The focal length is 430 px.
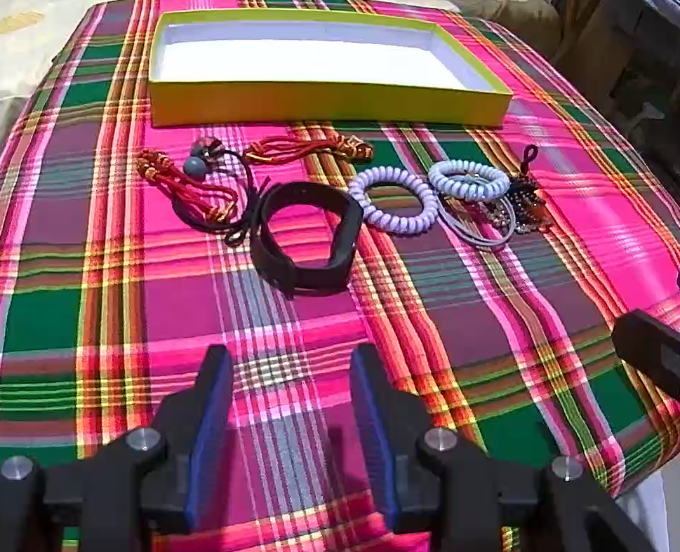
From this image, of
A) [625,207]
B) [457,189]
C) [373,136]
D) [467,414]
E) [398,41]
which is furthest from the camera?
[398,41]

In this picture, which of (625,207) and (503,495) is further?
(625,207)

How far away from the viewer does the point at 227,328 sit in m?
0.179

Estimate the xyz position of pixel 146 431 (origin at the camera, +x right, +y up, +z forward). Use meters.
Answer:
(-0.038, -0.032, 0.076)

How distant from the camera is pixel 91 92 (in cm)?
26.7

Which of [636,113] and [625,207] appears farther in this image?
[636,113]

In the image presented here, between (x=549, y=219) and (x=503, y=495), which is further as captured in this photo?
(x=549, y=219)

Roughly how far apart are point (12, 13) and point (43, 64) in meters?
0.319

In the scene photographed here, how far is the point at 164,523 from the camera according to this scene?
63mm

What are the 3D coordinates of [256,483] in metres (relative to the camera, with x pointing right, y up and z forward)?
(-0.028, -0.076, 0.142)

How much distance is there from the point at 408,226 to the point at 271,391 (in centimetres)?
11.7

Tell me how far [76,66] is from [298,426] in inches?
13.32

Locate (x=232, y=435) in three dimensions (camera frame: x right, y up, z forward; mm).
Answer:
(-39, -61, 151)

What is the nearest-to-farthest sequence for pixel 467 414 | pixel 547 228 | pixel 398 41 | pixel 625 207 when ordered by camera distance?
pixel 467 414 → pixel 547 228 → pixel 625 207 → pixel 398 41

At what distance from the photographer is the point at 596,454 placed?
0.559 feet

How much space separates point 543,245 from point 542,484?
0.704ft

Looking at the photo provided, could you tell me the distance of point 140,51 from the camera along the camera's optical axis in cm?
31.7

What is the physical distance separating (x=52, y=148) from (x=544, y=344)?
311 mm

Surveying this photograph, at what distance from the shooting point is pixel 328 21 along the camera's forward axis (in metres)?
0.365

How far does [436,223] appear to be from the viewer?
0.809 ft

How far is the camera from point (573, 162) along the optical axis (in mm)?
337

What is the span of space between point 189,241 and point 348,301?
0.083m

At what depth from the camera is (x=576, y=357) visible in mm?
203
